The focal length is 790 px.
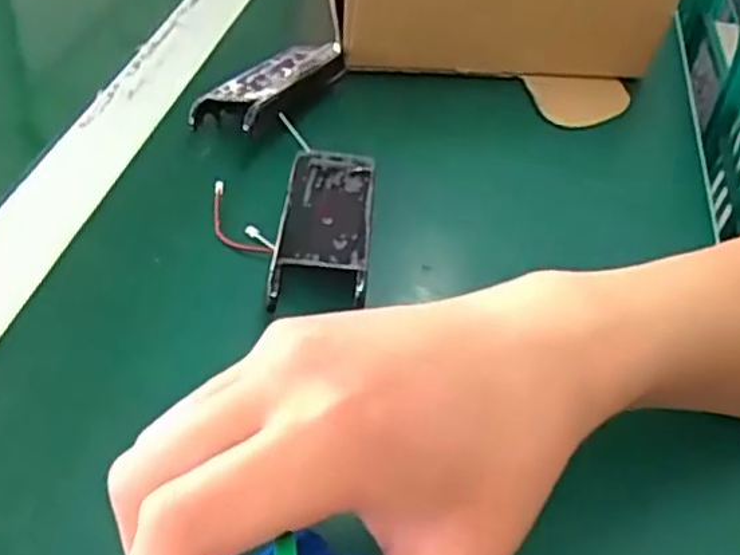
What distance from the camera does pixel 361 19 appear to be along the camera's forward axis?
450 millimetres

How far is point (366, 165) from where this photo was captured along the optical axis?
396 millimetres

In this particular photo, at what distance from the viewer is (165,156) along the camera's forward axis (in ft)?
1.311

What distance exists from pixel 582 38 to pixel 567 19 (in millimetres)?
17

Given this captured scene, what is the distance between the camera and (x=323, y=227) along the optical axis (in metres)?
0.354

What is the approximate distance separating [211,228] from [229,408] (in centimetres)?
19.2

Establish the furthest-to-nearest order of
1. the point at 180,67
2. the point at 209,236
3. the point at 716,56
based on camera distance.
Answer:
the point at 716,56 > the point at 180,67 > the point at 209,236

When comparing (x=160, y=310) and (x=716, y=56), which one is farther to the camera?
(x=716, y=56)

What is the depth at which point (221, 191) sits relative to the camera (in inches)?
15.18

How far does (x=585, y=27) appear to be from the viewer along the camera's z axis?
475 millimetres

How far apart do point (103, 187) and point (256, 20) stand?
0.762ft

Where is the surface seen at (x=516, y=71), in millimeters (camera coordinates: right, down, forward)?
(91, -127, 491)

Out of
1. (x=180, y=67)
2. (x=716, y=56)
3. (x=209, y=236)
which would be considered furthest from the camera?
(x=716, y=56)

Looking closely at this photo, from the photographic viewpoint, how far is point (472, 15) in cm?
45.9

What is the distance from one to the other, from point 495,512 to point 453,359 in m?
0.039

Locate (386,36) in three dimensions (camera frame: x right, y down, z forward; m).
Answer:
(0.010, -0.141, 0.461)

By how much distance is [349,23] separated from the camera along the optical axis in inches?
17.79

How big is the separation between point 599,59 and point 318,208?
0.753 feet

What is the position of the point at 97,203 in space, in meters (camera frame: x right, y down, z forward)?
(-0.129, -0.035, 0.367)

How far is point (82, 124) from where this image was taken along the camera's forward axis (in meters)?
0.420

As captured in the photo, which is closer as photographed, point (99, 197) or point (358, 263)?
point (358, 263)

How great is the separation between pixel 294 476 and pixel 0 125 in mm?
1084

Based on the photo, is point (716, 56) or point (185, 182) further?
point (716, 56)
